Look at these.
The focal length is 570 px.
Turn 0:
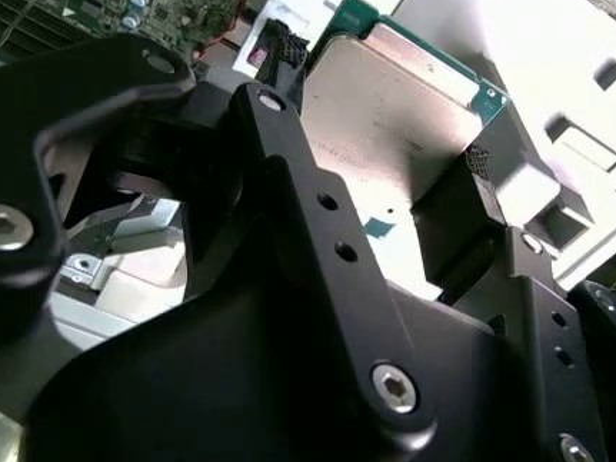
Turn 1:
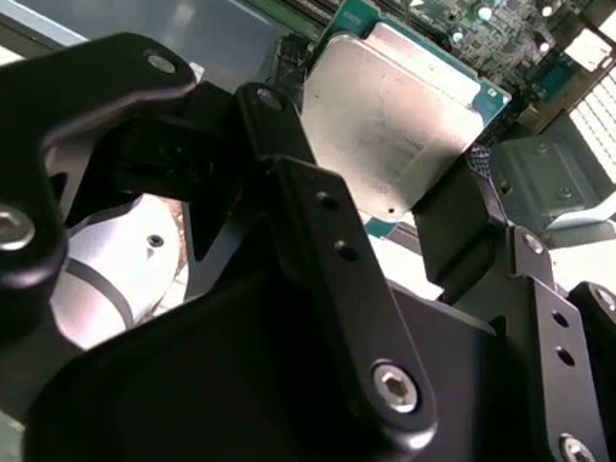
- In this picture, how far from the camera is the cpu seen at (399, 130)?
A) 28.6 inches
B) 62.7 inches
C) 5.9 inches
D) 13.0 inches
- C
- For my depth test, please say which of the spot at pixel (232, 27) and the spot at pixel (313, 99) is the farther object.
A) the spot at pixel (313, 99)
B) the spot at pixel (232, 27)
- B
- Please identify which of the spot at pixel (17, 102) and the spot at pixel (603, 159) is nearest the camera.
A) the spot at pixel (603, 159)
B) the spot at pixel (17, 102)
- B
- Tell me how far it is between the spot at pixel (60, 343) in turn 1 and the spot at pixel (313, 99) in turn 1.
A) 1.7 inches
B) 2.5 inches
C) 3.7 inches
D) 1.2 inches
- C
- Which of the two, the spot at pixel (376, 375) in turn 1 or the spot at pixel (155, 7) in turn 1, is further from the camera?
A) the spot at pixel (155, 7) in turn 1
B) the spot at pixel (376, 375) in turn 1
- A
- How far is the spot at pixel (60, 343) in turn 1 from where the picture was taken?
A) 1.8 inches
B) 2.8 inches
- B
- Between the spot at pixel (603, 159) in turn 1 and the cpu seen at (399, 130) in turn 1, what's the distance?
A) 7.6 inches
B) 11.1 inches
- A
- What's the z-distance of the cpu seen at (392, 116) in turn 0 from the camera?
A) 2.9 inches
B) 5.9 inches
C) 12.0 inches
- B
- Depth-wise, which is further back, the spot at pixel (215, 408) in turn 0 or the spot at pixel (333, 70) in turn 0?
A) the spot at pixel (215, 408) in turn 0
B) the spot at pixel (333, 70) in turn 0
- B
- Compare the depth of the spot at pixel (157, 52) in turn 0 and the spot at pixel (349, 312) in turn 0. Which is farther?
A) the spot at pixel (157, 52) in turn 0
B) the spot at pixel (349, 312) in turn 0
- A
